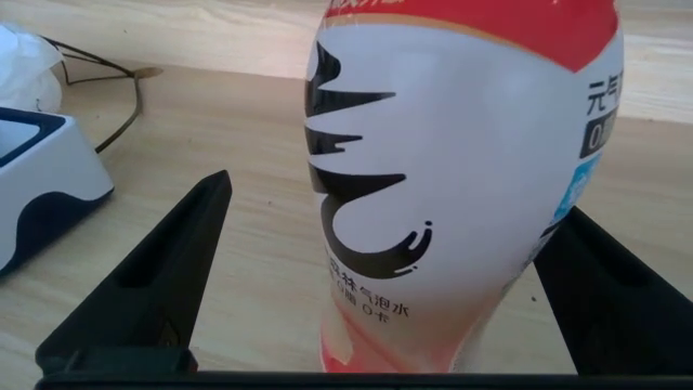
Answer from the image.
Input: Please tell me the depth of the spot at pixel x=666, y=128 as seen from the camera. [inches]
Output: It's about 15.4 inches away.
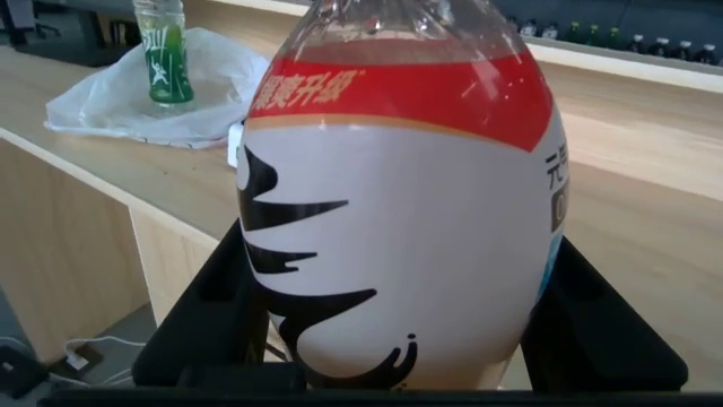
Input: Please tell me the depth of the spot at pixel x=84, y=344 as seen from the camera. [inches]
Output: It's about 53.0 inches away.
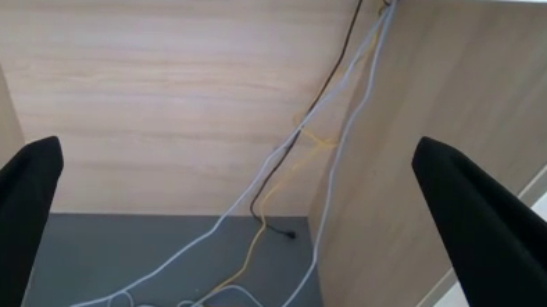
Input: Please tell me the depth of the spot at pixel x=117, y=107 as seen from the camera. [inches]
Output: It's about 39.7 inches away.
